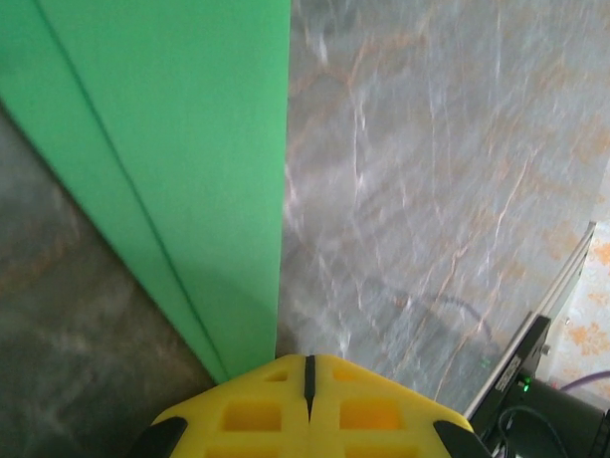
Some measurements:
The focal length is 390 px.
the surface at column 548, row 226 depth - 11 inches.
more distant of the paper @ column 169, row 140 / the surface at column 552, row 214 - The surface at column 552, row 214.
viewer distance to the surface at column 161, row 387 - 3 inches.
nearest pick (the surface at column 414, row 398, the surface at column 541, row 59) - The surface at column 414, row 398.
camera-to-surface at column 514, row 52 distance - 5 inches.
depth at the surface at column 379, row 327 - 5 inches.
